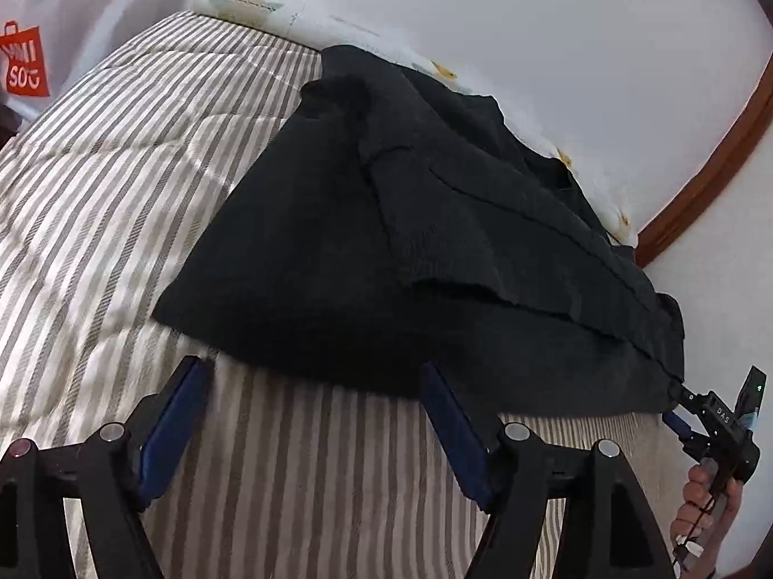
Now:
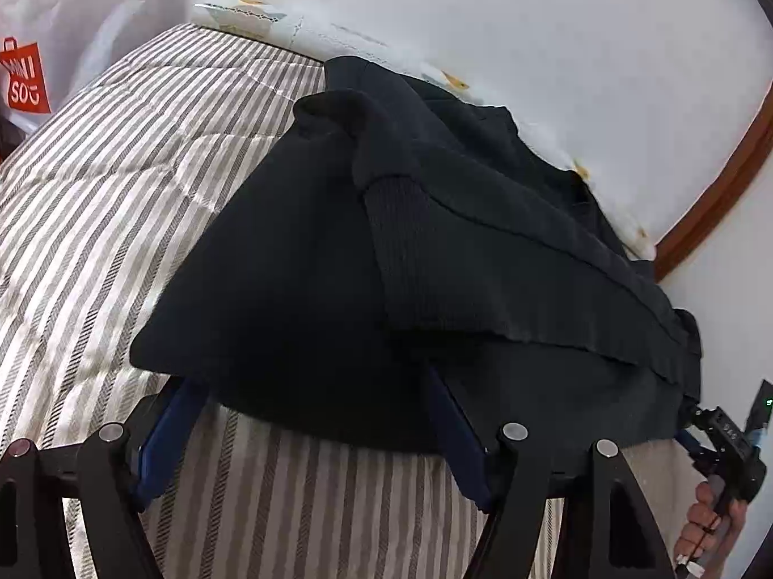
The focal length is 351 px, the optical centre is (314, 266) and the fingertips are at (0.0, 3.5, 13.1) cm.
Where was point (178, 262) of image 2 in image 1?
[195, 227]
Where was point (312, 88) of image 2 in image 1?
[309, 75]
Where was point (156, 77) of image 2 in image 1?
[161, 61]
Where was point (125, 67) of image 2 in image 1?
[130, 51]
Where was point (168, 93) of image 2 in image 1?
[174, 76]
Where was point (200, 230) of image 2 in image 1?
[214, 200]
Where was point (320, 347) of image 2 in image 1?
[331, 300]
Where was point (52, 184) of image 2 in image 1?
[67, 158]
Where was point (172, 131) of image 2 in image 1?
[181, 111]
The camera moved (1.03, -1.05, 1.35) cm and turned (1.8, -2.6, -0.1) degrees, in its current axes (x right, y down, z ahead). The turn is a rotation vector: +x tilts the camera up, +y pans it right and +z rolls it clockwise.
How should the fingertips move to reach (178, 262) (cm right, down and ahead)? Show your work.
In image 1: (195, 227)
Lens distortion: small
With the camera's turn undone = (195, 227) rotated by (-1.8, 2.6, 0.1) degrees = (213, 238)
Disparity in x = 213 - 178 = 35 px
Pixels from centre = 213 - 314 = -101 px
Depth = (focal length * move right - pixels from centre * move ahead) / disparity = (351 * 1.03 - (-101) * 1.35) / 35 = (361.53 - (-136.35)) / 35 = 497.88 / 35 = 14.2 cm
Right of the camera: about -5.8 cm
Down from the camera: about -0.2 cm
Offset = (right, down, depth) - fingertips = (-5.8, -0.2, 14.2) - (0.0, 3.5, 13.1) = (-5.8, -3.7, 1.1) cm
If I closed now, would that point be between the fingertips? no
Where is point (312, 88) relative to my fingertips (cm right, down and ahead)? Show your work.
In image 1: (309, 75)
Lens distortion: noticeable, but triangulation still works here
With the camera's turn undone = (309, 75) rotated by (-1.8, 2.6, 0.1) degrees = (325, 89)
Disparity in x = 325 - 312 = 13 px
Pixels from centre = 325 - 314 = 11 px
Depth = (focal length * move right - pixels from centre * move ahead) / disparity = (351 * 1.03 - 11 * 1.35) / 13 = (361.53 - 14.85) / 13 = 346.68 / 13 = 26.7 cm
Right of the camera: about -0.1 cm
Down from the camera: about -15.0 cm
Offset = (right, down, depth) - fingertips = (-0.1, -15.0, 26.7) - (0.0, 3.5, 13.1) = (-0.1, -18.5, 13.6) cm
If I closed now, would that point be between the fingertips? no
